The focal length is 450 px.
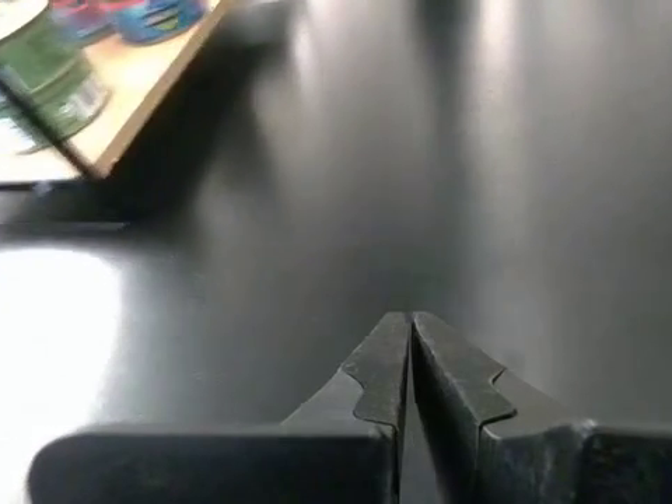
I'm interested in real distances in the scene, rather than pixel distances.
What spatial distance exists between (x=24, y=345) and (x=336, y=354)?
184mm

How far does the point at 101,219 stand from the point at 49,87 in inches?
3.33

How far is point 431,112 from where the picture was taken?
299 mm

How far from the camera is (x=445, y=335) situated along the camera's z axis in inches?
3.49

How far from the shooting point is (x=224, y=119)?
1.187ft

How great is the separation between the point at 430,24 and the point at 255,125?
16.9cm

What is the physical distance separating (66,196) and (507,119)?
316mm

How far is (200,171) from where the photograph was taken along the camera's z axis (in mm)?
326

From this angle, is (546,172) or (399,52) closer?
(546,172)

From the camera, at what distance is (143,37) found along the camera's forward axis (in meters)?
0.365

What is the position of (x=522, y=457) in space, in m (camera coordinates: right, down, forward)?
(0.020, 0.022, 0.047)

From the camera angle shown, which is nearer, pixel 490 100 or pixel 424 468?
pixel 424 468

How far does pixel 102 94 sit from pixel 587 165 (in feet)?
1.033

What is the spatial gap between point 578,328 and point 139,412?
202 millimetres

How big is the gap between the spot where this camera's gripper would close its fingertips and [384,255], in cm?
12.9

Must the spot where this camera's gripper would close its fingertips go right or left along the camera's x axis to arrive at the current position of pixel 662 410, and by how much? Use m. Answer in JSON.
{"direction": "right", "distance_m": 0.101}

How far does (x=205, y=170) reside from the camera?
0.326m

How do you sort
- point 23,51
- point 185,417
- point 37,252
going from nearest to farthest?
point 185,417 → point 23,51 → point 37,252

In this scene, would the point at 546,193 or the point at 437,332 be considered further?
the point at 546,193

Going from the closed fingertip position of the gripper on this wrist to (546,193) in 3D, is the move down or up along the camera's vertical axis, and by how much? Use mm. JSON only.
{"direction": "up", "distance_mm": 51}

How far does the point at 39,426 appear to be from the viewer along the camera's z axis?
228 mm

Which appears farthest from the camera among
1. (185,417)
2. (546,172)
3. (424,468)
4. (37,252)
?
(37,252)

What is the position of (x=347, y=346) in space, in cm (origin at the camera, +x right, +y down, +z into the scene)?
(0.6, 4.4, 20.9)

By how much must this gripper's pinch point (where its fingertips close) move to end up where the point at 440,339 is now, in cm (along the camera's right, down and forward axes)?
(0.2, -0.3, -2.1)

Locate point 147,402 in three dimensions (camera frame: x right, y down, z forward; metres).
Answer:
(-0.089, 0.071, 0.220)

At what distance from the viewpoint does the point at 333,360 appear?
0.677 ft

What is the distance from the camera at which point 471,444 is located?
6.2 cm
